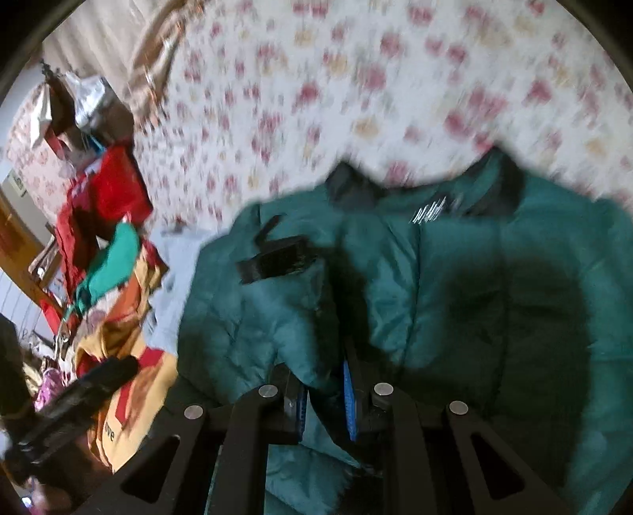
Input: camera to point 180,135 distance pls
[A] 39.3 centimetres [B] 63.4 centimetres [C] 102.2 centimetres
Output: A
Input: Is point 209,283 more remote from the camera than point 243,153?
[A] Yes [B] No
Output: B
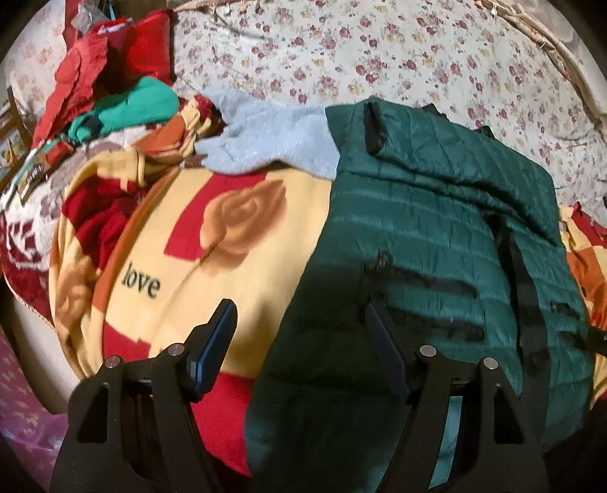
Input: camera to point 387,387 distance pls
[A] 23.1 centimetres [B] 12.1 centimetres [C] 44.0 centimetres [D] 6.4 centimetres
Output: B
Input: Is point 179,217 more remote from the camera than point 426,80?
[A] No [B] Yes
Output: A
